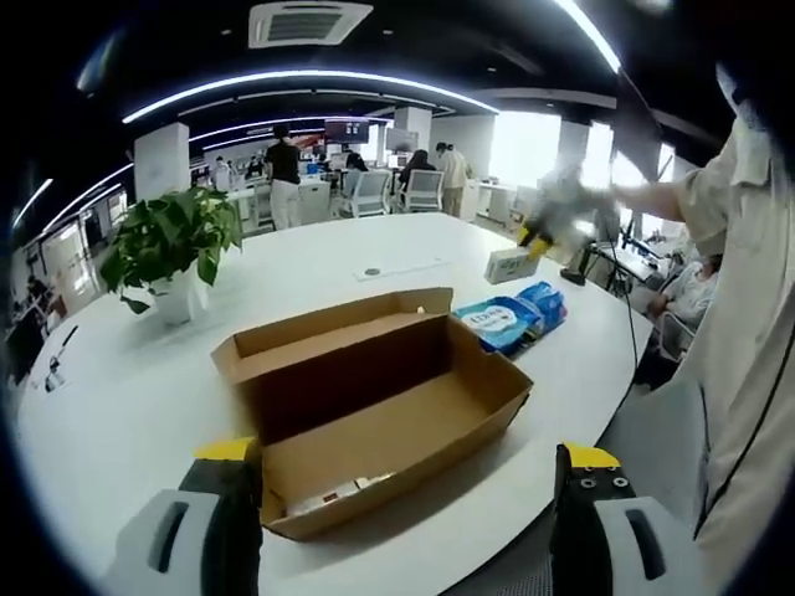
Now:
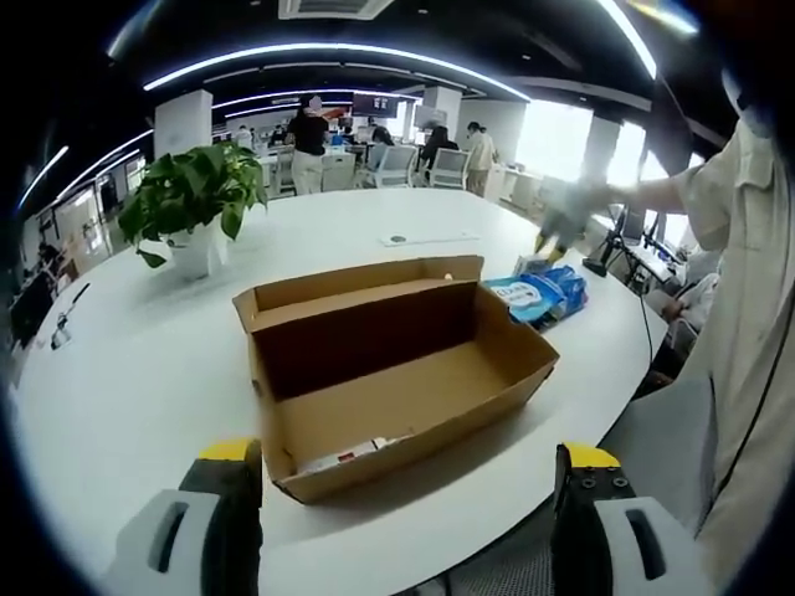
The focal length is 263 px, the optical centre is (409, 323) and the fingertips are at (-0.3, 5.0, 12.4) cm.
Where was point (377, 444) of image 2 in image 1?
[359, 484]
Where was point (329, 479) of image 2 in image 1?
[316, 520]
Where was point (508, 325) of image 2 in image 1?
[481, 357]
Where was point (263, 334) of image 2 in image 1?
[245, 385]
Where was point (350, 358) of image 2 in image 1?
[330, 400]
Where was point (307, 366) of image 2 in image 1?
[289, 411]
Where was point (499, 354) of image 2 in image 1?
[475, 384]
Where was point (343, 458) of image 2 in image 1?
[328, 499]
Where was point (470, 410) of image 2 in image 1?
[447, 445]
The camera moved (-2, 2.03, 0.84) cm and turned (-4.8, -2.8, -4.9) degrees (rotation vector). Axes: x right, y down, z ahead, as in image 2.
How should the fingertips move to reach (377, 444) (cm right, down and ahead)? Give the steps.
Same point in image 1: (359, 484)
Lens distortion: too large to triangulate
Depth ≈ 22.1 cm
Right of the camera ≈ -2.9 cm
Down from the camera ≈ 11.0 cm
From the fingertips = (right, down, depth) - fingertips = (-2.9, 11.0, 22.1) - (-0.3, 5.0, 12.4) = (-2.6, 6.0, 9.7) cm
Between the fingers? no
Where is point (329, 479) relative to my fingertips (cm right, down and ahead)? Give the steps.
Same point in image 1: (316, 520)
Lens distortion: too large to triangulate
Depth ≈ 16.7 cm
Right of the camera ≈ -6.1 cm
Down from the camera ≈ 11.8 cm
From the fingertips = (right, down, depth) - fingertips = (-6.1, 11.8, 16.7) - (-0.3, 5.0, 12.4) = (-5.8, 6.8, 4.3) cm
Between the fingers? no
